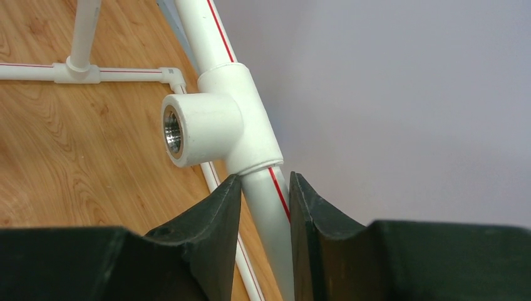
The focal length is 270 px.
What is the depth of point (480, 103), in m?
0.366
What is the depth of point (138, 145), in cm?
50.9
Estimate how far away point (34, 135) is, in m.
0.418
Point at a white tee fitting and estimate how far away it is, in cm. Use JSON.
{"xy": [216, 125], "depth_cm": 13.1}
